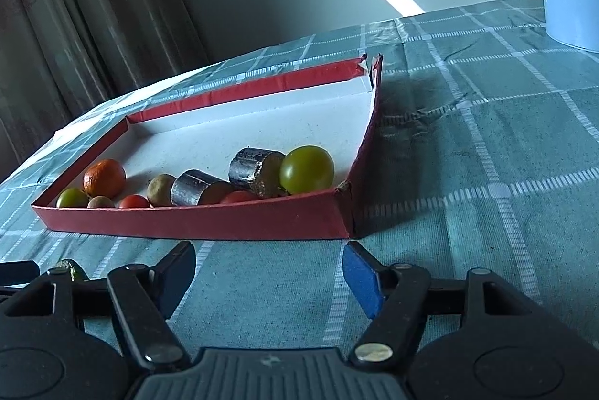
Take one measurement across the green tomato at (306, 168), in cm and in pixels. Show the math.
True span ≈ 3.3 cm
Edge pixels: (279, 173), (333, 164)
Span in the image = √((333 − 279)² + (173 − 164)²) = 55 px
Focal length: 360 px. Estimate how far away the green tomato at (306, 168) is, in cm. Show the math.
Distance from the camera = focal length × true span / span in the image = 360 × 3.3 / 55 = 21.6 cm
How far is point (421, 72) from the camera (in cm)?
33.6
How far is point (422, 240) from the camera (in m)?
0.17
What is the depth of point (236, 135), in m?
0.35
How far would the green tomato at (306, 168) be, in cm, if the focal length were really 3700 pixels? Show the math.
Distance from the camera = focal length × true span / span in the image = 3700 × 3.3 / 55 = 222.0 cm
